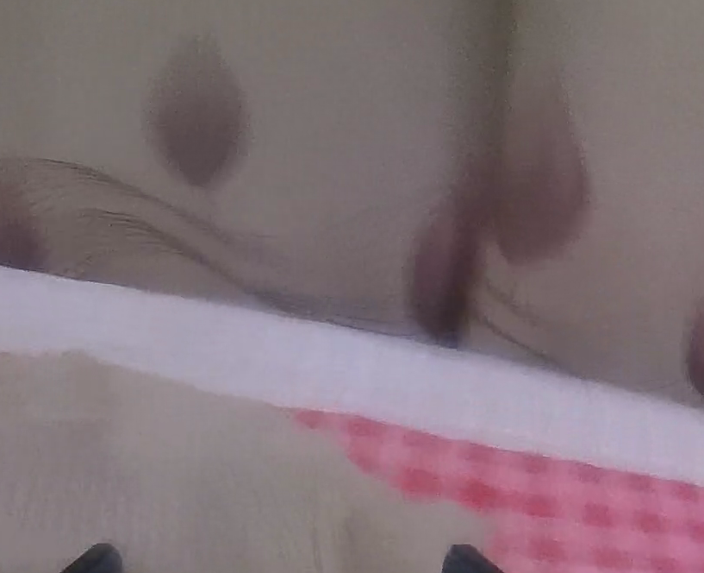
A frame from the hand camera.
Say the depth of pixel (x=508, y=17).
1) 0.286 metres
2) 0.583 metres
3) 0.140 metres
1) 0.286 metres
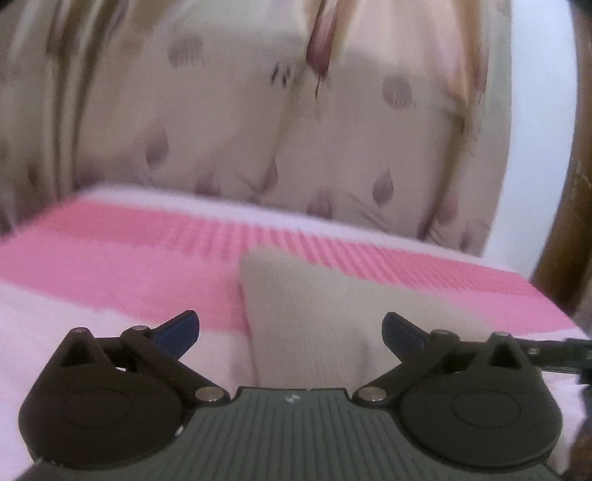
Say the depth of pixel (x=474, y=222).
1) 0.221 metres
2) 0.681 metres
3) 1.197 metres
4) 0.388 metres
2) 0.681 metres
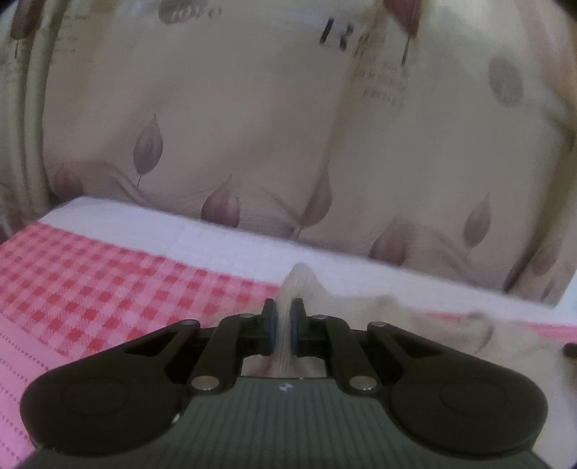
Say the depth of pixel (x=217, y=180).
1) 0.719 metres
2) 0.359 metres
2) 0.359 metres
